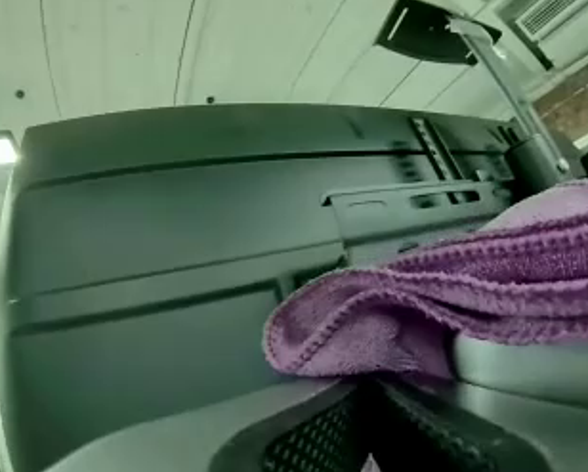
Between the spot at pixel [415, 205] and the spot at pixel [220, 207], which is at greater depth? the spot at pixel [220, 207]
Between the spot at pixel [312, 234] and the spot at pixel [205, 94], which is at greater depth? the spot at pixel [205, 94]
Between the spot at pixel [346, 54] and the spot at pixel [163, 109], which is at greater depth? the spot at pixel [346, 54]
